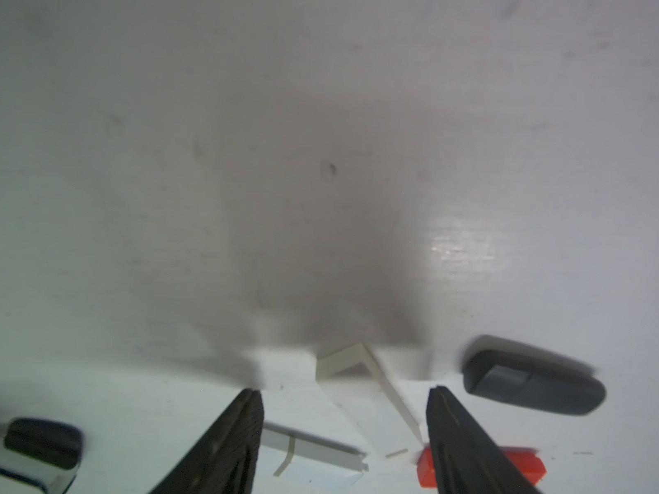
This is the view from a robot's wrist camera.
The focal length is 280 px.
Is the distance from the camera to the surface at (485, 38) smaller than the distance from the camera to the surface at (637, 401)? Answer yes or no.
yes

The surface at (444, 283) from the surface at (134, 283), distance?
The 3D distance between the surface at (444, 283) and the surface at (134, 283) comes to 90 mm.

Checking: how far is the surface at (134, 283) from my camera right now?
The camera sees the surface at (134, 283) at a depth of 84 mm.

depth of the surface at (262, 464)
Along the camera's viewing axis, the surface at (262, 464) is 116 mm out.

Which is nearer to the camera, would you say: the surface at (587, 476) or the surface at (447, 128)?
Comparing how far the surface at (587, 476) and the surface at (447, 128) are from the camera, the nearer is the surface at (447, 128).

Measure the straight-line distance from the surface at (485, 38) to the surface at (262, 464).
The estimated distance from the surface at (262, 464) to the surface at (485, 38) is 149 mm.

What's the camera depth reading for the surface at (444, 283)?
In camera coordinates, the surface at (444, 283) has a depth of 81 mm.

